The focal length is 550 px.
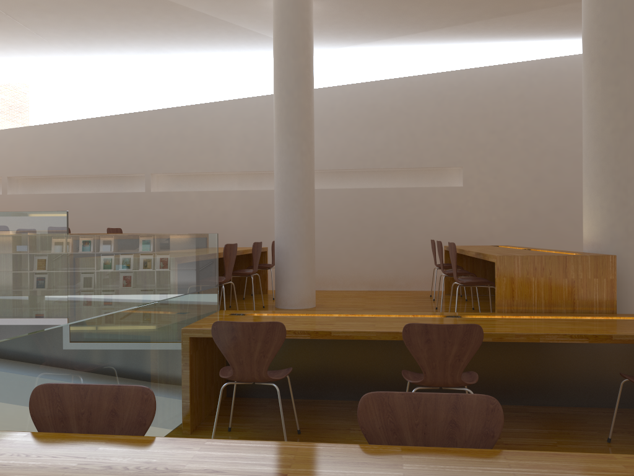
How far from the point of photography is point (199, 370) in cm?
328

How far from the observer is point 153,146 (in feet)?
25.5

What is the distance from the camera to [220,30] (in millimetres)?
6812

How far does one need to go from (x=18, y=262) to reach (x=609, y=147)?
4366mm

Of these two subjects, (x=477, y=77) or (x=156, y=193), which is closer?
(x=477, y=77)

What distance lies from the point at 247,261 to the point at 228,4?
3.06 m

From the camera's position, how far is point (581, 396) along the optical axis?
3564mm

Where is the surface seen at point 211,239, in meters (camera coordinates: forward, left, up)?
(3.89, 0.75, -0.01)

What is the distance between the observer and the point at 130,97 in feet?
26.0

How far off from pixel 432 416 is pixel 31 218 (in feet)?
11.4

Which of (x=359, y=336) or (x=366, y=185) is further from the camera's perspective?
(x=366, y=185)

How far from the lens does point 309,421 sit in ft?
10.9

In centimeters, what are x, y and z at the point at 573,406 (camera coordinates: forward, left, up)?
(357, -167, -110)

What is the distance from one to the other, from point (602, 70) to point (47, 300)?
437cm

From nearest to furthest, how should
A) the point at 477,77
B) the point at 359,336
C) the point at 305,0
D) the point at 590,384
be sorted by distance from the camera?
the point at 359,336 → the point at 590,384 → the point at 305,0 → the point at 477,77

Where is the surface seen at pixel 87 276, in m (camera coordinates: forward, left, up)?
(3.93, 1.64, -0.27)

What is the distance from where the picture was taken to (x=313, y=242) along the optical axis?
5.74 meters

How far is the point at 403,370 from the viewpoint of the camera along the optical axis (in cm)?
293

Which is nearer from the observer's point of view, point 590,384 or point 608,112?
point 590,384

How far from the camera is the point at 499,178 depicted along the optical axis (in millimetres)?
7203

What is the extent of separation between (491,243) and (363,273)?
1.74 m

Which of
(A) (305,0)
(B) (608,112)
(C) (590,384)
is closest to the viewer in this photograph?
(C) (590,384)

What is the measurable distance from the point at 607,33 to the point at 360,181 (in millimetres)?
3995
